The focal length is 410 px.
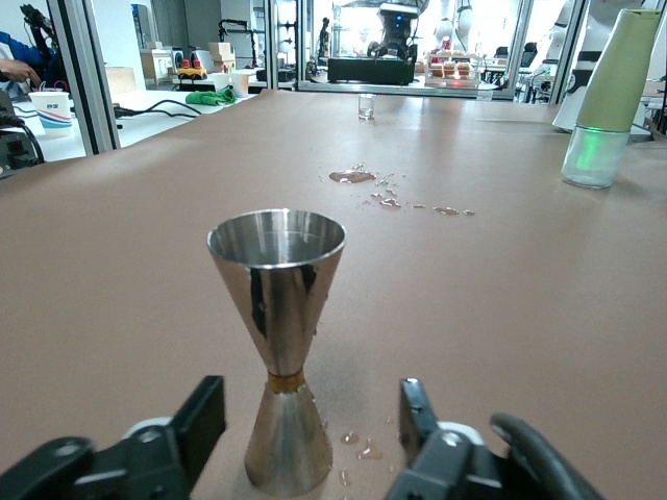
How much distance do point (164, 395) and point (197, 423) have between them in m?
0.112

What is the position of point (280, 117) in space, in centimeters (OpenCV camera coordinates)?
(-15.4, -38.0, 111.3)

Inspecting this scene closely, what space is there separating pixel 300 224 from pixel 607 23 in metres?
1.139

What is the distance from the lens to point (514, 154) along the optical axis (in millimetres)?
790

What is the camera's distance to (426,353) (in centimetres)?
26.4

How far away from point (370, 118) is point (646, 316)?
95.2cm

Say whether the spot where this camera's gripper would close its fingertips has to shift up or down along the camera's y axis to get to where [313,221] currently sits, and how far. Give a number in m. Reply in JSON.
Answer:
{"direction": "up", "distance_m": 0.075}

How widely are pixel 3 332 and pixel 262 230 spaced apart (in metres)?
0.231

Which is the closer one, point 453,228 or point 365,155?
point 453,228

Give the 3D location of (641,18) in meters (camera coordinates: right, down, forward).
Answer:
(0.391, -0.303, 0.516)

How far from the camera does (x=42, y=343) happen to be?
0.260m

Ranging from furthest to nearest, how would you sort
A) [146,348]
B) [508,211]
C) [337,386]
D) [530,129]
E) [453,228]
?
1. [530,129]
2. [508,211]
3. [453,228]
4. [146,348]
5. [337,386]

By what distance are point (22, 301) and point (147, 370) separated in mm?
139

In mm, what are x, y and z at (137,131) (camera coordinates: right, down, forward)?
(-459, -283, 924)

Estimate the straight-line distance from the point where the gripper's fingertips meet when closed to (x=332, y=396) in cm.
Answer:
6.7

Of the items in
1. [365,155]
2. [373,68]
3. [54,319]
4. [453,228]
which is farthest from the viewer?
[373,68]

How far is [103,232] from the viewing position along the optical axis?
0.413 meters

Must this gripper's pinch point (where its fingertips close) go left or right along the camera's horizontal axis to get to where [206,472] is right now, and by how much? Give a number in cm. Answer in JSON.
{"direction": "left", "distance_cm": 5.0}

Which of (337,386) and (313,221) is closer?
(313,221)

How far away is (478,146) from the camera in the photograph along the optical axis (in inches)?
33.49

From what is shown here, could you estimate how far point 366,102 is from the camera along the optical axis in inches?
46.90

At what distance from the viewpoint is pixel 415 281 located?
345 millimetres

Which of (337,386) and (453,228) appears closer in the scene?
(337,386)

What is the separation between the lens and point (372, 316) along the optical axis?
0.981 feet

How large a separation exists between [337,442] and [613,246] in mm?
377

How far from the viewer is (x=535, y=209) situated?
515 millimetres

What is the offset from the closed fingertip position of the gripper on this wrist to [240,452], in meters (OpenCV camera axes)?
(-0.037, 0.035, 0.032)
